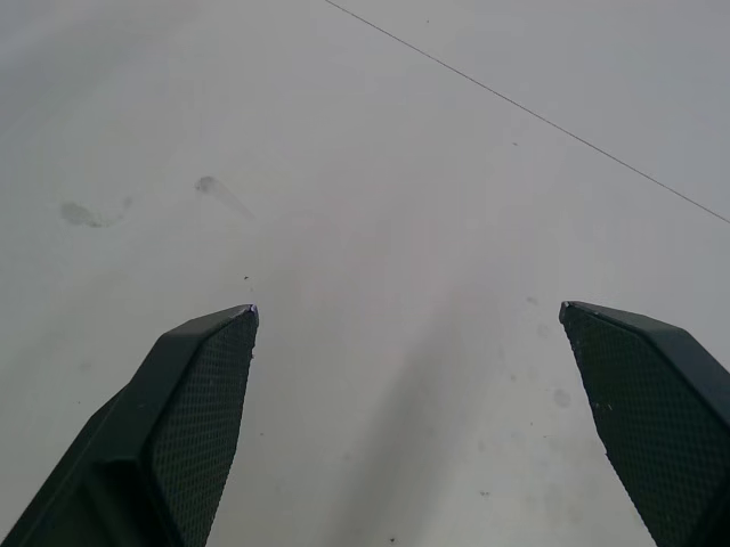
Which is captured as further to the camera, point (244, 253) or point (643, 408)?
point (244, 253)

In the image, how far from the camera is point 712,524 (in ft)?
0.198

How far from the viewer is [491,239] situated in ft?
0.649

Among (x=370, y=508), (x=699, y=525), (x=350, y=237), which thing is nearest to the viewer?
(x=699, y=525)

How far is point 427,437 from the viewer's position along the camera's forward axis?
0.156 metres

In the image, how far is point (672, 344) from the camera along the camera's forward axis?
0.071 meters

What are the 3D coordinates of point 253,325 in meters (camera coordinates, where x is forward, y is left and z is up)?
(0.103, 0.025, -0.012)

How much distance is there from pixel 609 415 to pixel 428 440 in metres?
0.082

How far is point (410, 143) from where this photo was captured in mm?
216

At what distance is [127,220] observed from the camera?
173 millimetres

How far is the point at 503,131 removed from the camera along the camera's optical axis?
0.231m

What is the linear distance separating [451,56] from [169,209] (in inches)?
6.77

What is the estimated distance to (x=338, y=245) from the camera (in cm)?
18.3

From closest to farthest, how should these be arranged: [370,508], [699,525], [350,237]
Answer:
[699,525] → [370,508] → [350,237]

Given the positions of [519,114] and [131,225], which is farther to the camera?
[519,114]

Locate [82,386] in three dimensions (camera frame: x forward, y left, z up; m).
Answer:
(0.143, 0.089, -0.037)

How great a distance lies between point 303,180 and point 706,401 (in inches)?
6.40

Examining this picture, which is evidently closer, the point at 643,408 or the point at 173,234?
the point at 643,408

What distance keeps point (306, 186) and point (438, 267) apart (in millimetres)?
65

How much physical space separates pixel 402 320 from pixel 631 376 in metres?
0.102

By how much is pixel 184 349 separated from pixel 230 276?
0.328ft

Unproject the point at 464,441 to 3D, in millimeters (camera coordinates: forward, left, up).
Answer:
(157, -35, -59)

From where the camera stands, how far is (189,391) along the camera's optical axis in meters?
0.066
